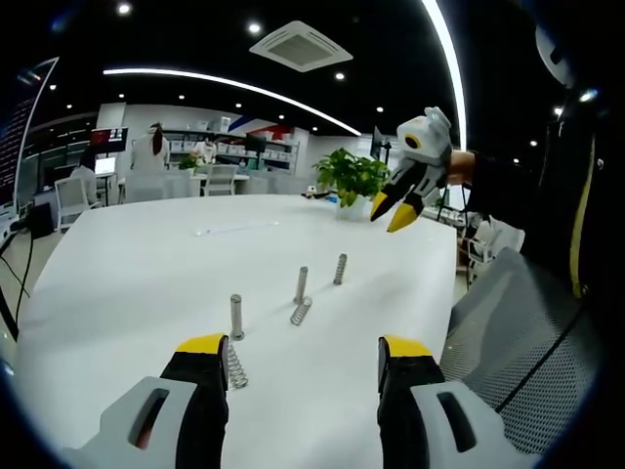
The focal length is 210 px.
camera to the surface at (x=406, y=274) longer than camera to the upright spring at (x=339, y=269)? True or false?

true

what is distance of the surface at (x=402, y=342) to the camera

approx. 92 mm

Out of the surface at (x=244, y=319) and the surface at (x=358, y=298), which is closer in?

the surface at (x=244, y=319)

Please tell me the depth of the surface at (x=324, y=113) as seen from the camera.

approx. 4804 mm

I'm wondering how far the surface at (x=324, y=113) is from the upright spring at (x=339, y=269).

approx. 5678 mm

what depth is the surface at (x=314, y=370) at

approx. 188 mm

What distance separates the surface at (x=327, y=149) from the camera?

approx. 6341 mm

